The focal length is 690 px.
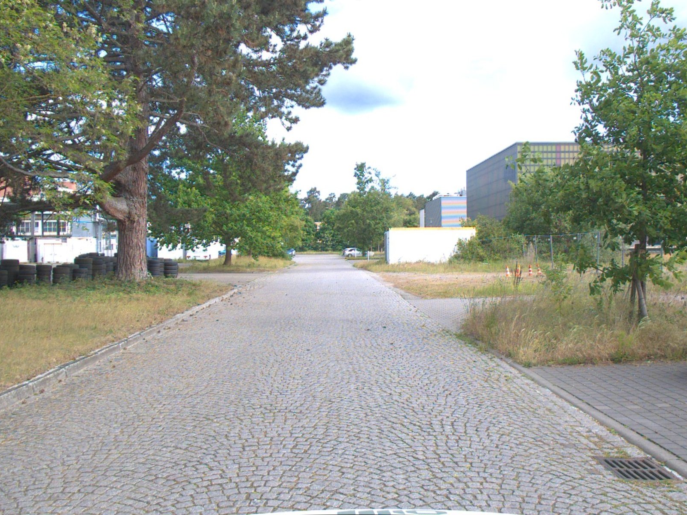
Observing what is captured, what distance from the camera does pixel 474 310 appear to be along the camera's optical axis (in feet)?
44.4

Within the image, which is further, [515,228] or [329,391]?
[515,228]

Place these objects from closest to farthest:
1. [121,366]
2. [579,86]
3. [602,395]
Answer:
[602,395]
[121,366]
[579,86]

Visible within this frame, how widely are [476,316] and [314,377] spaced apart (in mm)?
5210

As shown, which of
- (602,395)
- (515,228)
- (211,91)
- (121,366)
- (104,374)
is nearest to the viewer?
(602,395)

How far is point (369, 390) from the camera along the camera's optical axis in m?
7.70

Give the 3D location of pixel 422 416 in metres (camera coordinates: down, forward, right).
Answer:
(1.44, 6.59, 0.75)

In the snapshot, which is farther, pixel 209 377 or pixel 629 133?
pixel 629 133

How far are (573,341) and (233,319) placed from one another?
8442 mm

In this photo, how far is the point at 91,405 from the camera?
23.9 feet

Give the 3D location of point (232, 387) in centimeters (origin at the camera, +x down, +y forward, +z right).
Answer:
(143, 803, -128)

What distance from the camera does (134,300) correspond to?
17368 millimetres

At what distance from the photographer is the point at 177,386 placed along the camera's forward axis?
8.27 m

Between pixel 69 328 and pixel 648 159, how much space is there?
10.3 metres

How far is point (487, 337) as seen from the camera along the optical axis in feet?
36.8

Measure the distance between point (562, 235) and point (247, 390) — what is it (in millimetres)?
43884

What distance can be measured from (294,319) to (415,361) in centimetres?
599

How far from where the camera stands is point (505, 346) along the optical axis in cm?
1053

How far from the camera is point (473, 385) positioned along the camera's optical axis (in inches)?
314

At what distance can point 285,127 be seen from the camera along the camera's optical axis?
79.3 ft

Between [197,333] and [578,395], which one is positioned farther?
[197,333]

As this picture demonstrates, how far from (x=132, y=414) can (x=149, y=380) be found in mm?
1766

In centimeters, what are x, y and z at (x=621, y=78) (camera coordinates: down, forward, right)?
(-276, 1114, 450)
